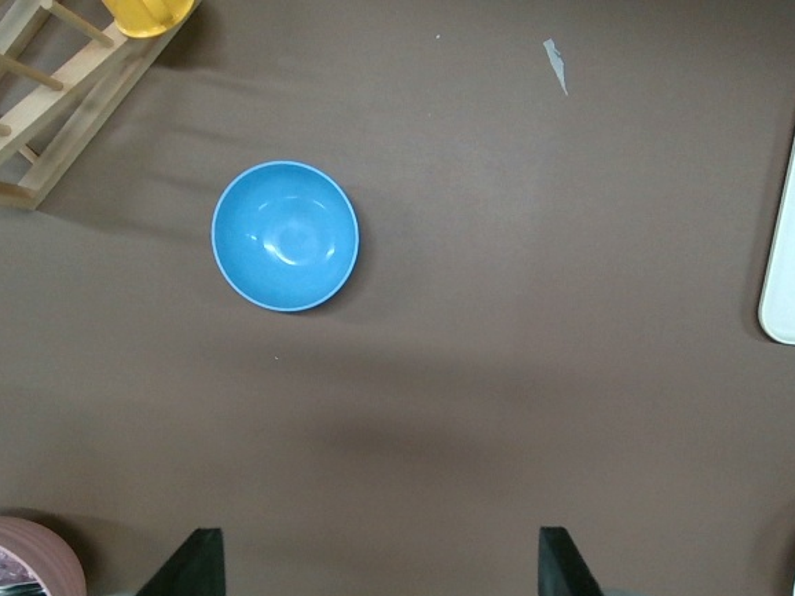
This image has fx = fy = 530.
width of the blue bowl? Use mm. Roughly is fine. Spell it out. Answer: one hundred thirty-four millimetres
